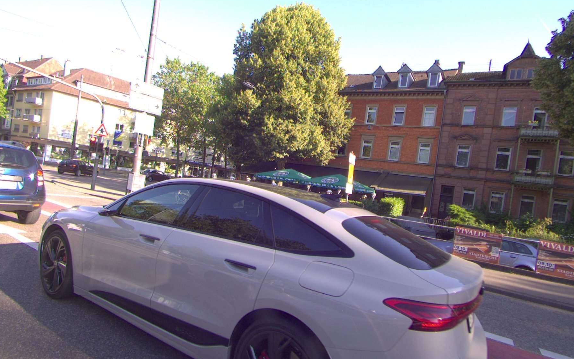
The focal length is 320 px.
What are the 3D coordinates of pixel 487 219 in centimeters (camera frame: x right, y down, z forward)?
(1693, 323, 2642)

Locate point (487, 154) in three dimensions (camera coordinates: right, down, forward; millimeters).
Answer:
(17384, -2045, 27288)

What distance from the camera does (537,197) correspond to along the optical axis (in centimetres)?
2535

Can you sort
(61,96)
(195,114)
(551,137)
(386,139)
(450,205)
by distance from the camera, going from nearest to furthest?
(551,137) → (450,205) → (386,139) → (195,114) → (61,96)

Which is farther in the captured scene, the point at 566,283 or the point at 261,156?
the point at 261,156

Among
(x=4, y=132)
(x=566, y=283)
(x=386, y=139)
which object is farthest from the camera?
(x=4, y=132)

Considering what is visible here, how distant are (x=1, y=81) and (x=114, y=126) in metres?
17.3

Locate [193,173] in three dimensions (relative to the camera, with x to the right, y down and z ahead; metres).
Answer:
(-20.52, -1.20, 70.14)

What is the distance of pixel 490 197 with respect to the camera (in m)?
27.0

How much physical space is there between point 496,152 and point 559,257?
22251mm

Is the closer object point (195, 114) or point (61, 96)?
point (195, 114)

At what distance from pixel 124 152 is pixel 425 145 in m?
51.3

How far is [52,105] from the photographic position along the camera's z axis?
52.0 metres

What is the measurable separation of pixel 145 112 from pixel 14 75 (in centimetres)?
6659

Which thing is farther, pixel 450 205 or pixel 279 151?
pixel 450 205

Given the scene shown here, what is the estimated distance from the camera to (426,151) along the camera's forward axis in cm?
3017

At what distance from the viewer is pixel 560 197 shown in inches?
970

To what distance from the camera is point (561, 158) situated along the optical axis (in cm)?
2488

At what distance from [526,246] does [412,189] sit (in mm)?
17632

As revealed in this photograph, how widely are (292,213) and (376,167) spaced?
31.4 metres

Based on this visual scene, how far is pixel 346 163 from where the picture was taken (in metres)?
33.9

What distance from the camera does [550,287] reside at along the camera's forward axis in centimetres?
728

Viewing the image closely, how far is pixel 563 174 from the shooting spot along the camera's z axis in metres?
25.1
